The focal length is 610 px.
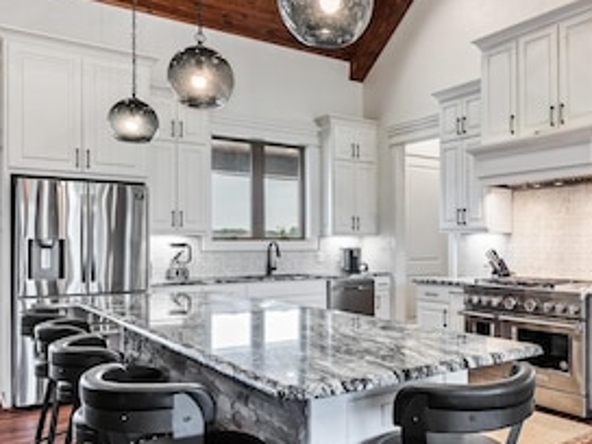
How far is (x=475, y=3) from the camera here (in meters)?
6.01

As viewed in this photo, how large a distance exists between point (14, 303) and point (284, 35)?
150 inches

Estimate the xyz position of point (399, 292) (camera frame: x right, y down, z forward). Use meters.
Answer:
(1.20, 0.80, 6.88)

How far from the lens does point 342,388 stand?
1628 millimetres

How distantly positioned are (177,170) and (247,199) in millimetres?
1014

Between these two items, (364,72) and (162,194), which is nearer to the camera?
(162,194)

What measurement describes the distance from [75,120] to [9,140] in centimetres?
48

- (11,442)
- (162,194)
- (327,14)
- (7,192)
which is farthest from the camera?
(162,194)

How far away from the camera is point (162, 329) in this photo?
270cm

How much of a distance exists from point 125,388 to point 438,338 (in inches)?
42.0

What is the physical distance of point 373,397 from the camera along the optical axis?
200 centimetres

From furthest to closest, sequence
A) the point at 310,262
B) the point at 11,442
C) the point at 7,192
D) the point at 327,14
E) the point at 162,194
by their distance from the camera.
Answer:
the point at 310,262, the point at 162,194, the point at 7,192, the point at 11,442, the point at 327,14

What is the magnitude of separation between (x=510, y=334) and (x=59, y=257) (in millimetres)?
3497

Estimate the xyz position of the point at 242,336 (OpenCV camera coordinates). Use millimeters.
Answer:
(-182, 442, 2453)

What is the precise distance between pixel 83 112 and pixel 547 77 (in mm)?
3684

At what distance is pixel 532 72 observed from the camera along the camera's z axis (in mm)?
4595

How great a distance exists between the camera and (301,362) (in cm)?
191

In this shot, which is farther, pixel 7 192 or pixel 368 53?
pixel 368 53

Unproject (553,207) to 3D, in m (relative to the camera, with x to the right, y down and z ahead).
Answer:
(2.19, -0.13, 4.87)

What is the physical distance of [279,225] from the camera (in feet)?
23.4

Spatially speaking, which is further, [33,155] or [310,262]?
[310,262]

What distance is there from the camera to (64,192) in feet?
17.3

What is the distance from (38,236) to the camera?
5.17 m
